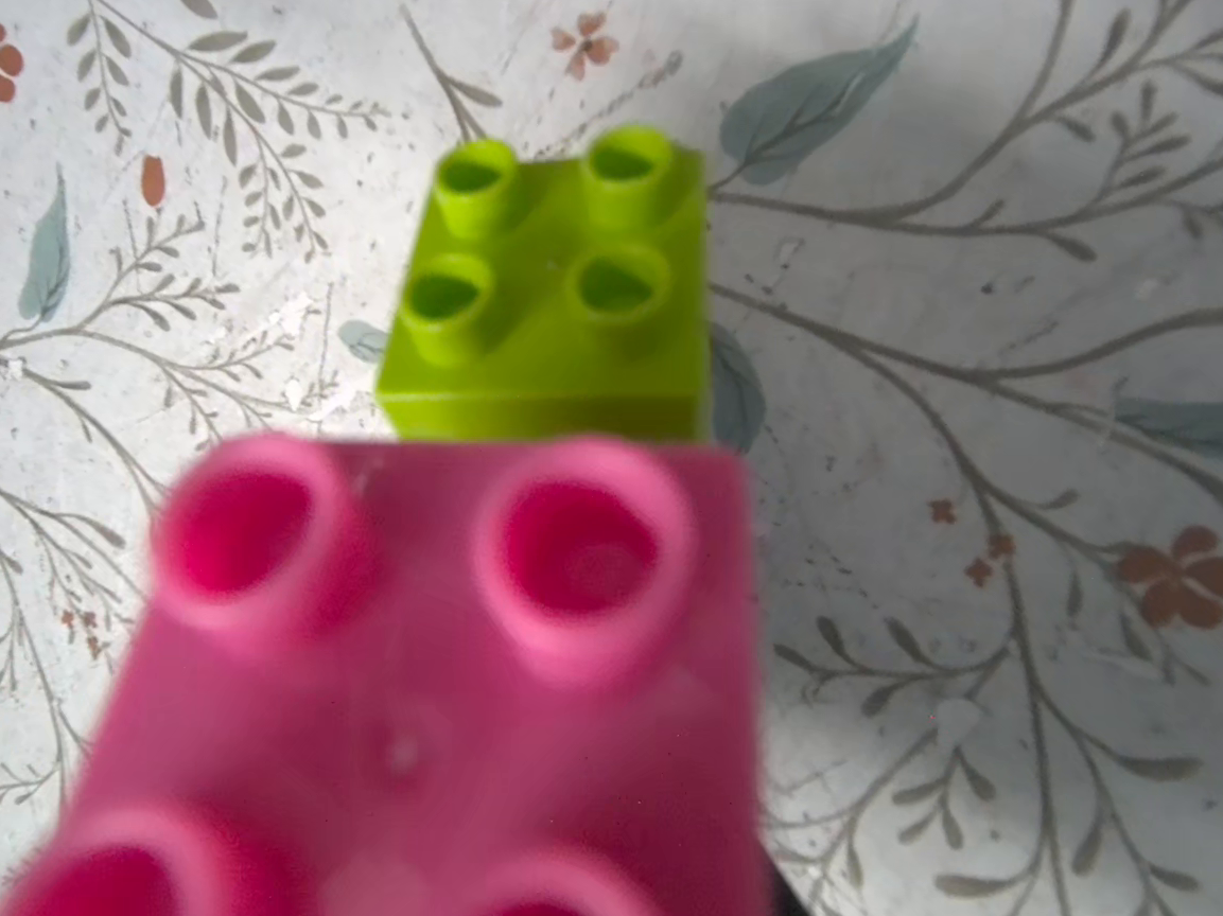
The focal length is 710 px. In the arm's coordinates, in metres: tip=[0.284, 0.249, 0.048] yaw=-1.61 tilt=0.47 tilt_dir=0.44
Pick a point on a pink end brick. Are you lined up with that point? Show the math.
Pink end brick: at (400, 856)
Going straight down, the gripper lands at: (610, 713)
Offset right in the image ≈ 0.002 m
Offset up in the image ≈ 0.029 m, ignoring height (the point only appears below the landing spot because of the viewpoint)
Image right, in the arm's axes = (cos(yaw), sin(yaw)) = (cos(-1.61), sin(-1.61)) = (-0.039, -0.999)
Image up, in the arm's axes = (-sin(yaw), cos(yaw)) = (0.999, -0.039)
Move = offset right × image right + offset up × image up = 0.002 × (-0.039, -0.999) + 0.029 × (0.999, -0.039) = (0.029, -0.003) m
New position = tip + move = (0.284, 0.249) + (0.029, -0.003) = (0.313, 0.246) m
Length of the move = √(0.029² + (-0.003)²) = 0.029 m
Lined up (within 0.02 m)? 0.029 ≥ 0.02, so no
